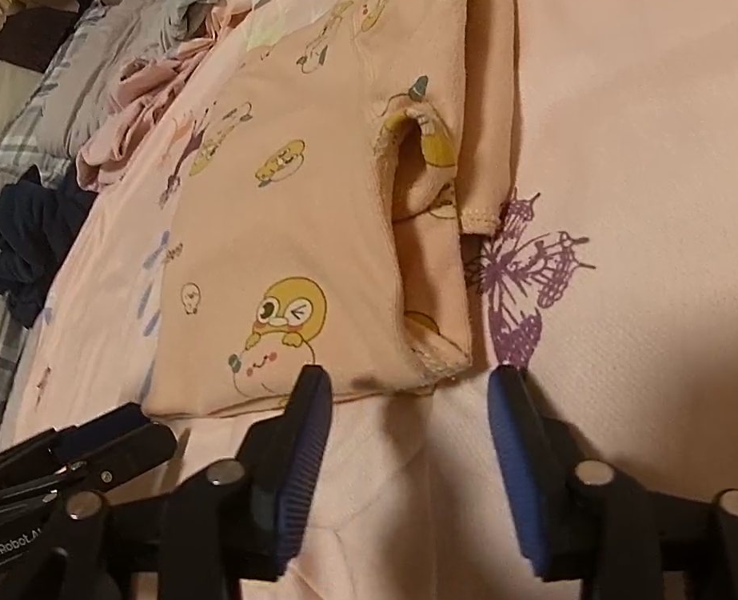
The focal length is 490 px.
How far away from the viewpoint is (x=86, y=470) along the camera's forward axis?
0.173m

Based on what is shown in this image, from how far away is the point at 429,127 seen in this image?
126 millimetres

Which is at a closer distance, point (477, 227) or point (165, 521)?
point (165, 521)

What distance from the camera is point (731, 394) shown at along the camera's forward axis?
0.261 ft

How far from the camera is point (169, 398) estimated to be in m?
0.212

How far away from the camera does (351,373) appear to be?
0.453 feet

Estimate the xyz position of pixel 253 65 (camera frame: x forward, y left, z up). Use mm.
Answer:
(282, 76, 147)

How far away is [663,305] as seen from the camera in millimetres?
97

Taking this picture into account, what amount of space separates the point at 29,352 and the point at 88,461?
654 millimetres

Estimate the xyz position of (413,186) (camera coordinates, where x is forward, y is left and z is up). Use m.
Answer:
(0.140, -0.013, 0.033)

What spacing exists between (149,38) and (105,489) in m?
0.758

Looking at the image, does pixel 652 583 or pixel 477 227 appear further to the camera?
pixel 477 227

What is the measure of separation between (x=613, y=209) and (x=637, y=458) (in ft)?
0.210

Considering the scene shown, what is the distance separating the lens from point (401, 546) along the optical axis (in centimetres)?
11.7

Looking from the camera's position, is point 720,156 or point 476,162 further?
point 476,162

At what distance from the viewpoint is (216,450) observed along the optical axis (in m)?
0.192

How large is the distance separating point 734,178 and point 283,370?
13.9 centimetres
